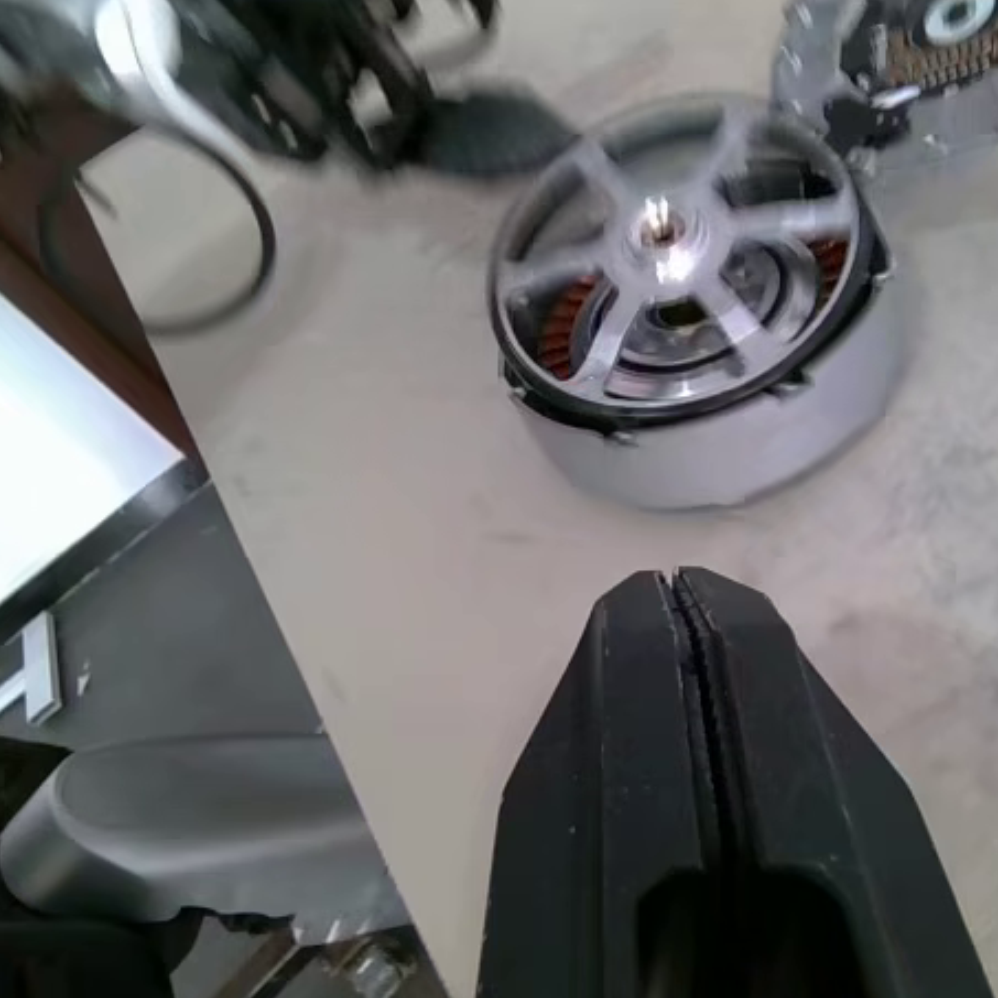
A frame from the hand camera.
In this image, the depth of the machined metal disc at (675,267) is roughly 186 mm.
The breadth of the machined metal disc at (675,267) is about 82 mm.
